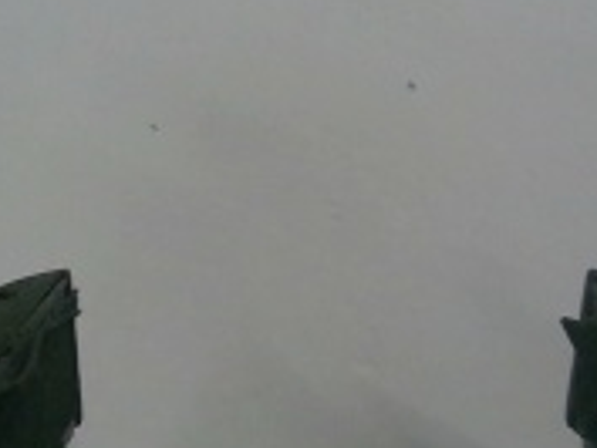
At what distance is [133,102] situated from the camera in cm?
16.9

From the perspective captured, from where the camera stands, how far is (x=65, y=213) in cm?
15.0

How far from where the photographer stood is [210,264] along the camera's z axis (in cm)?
14.6

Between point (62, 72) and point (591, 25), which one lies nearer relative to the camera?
point (62, 72)

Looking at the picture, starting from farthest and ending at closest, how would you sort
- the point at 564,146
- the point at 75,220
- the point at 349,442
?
the point at 564,146, the point at 75,220, the point at 349,442

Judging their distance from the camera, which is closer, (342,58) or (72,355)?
(72,355)

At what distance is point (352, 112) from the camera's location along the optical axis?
0.17 metres

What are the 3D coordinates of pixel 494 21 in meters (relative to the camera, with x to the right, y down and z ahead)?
(0.050, -0.052, 0.195)

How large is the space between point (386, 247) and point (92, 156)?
66mm

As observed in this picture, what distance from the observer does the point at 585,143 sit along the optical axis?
0.566ft

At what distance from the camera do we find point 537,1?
20.1 centimetres

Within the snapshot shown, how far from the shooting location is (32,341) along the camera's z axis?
3.08 inches

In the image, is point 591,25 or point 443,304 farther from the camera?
point 591,25

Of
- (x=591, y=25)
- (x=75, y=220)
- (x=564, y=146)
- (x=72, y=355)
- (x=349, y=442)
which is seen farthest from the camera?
(x=591, y=25)

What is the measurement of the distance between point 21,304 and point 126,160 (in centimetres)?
7.8

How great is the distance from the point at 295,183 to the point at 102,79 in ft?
0.17

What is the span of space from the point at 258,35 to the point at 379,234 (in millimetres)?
64

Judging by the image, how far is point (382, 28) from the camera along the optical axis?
0.623 ft

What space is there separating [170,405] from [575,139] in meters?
0.11

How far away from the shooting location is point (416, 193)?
0.16m

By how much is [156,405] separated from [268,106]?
0.08 m

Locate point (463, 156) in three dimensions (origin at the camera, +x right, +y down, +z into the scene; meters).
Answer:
(0.037, -0.015, 0.167)

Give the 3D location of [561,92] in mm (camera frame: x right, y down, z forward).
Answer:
(63, -31, 181)
